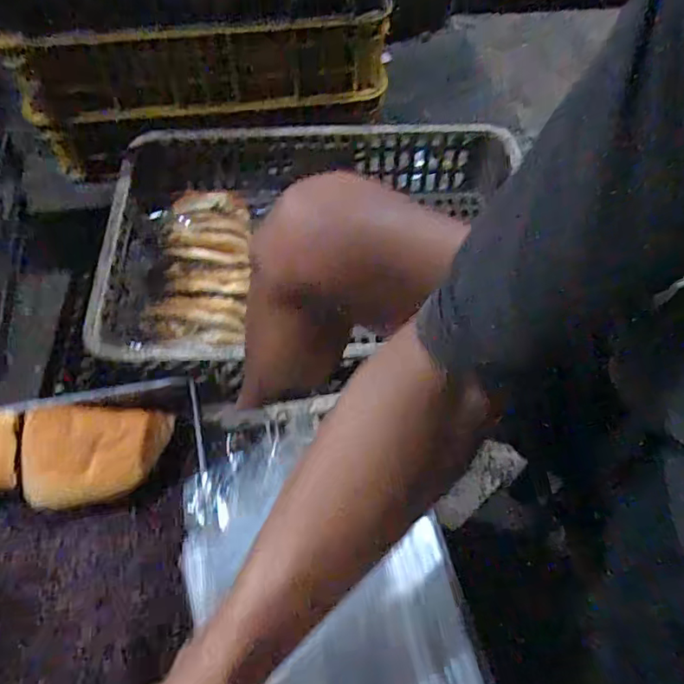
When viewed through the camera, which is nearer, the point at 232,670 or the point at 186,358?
the point at 232,670

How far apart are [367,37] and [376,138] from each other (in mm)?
146

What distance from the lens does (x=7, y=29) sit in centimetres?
72.0

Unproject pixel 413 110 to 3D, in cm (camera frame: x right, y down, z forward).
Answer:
(12.9, -41.8, 100.3)

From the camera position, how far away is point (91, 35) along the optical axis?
0.763 metres

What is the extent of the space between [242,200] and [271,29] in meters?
0.251

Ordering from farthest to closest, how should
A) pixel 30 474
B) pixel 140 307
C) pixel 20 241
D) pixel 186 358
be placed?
pixel 20 241
pixel 140 307
pixel 186 358
pixel 30 474

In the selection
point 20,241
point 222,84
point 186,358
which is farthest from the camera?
point 222,84

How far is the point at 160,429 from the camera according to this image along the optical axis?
1.604 ft

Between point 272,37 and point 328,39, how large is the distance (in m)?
0.084

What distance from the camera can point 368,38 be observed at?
2.792ft

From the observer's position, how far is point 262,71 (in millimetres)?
909

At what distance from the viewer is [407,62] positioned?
927 millimetres

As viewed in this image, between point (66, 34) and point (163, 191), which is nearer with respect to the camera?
point (66, 34)

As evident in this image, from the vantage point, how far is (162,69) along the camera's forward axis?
34.23 inches

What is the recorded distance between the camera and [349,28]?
0.815 meters

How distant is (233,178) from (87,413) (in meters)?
0.549

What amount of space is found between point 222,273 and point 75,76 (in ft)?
1.194

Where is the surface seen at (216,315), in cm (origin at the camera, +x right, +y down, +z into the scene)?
(-17.4, -3.7, 77.1)

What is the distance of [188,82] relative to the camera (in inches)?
36.00

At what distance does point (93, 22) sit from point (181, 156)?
204 millimetres

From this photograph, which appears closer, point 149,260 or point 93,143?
point 149,260

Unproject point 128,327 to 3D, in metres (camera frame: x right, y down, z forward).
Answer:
(-0.278, -0.019, 0.723)
